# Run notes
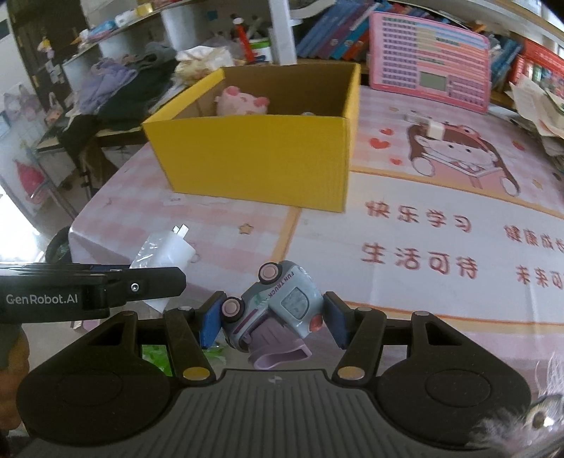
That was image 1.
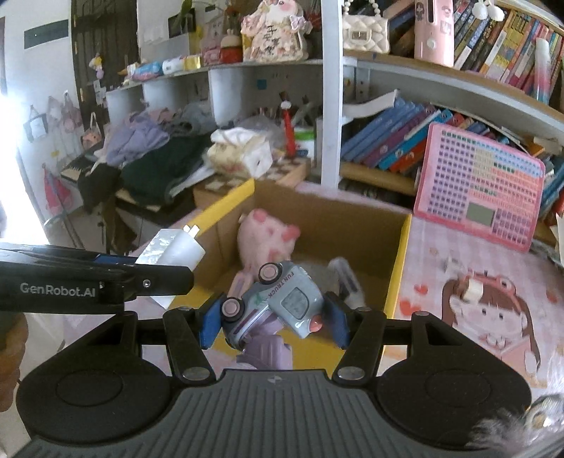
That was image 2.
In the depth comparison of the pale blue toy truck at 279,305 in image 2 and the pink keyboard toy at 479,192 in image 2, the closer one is the pale blue toy truck.
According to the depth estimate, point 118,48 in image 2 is 1155 mm from the camera.
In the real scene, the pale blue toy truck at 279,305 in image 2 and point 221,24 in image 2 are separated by 1027 mm, point to point.
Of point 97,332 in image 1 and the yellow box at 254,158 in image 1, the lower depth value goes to point 97,332 in image 1.
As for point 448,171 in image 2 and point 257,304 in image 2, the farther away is point 448,171 in image 2.
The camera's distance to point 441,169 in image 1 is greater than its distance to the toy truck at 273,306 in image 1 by 204 mm.
